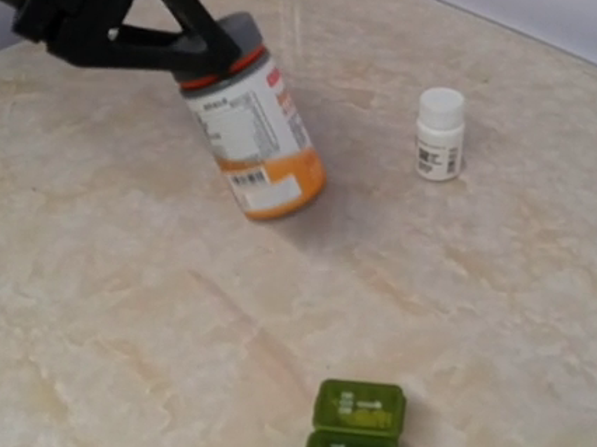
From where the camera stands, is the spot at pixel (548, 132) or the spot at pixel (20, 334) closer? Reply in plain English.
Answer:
The spot at pixel (20, 334).
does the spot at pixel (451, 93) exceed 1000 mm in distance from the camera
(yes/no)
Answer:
no
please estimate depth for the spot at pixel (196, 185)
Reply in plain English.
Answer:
It's about 503 mm away.
